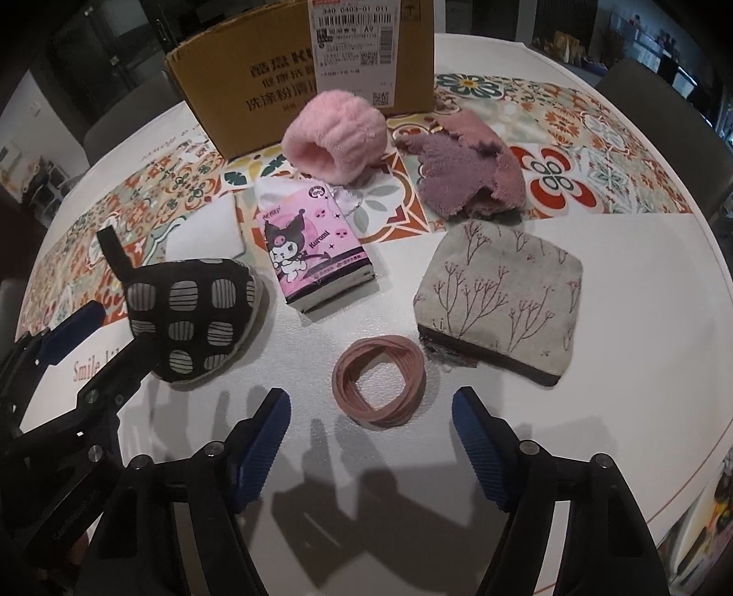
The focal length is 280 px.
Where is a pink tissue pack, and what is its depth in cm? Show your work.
Position in the image: (319, 259)
Edges: (272, 265), (349, 226)
Span in the image = √((349 − 272)² + (265 − 226)²) = 86 px
Real span ≈ 4.9 cm
Depth = focal length × real span ÷ span in the image = 280 × 4.9 ÷ 86 = 16.0 cm
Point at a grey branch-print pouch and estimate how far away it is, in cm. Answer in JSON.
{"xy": [497, 296], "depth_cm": 14.9}
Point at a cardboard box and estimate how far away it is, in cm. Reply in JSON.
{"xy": [268, 87], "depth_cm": 17.7}
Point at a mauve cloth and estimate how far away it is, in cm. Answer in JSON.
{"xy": [469, 160], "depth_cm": 17.5}
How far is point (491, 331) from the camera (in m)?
0.146
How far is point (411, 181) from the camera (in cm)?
20.1
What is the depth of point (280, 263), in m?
0.154
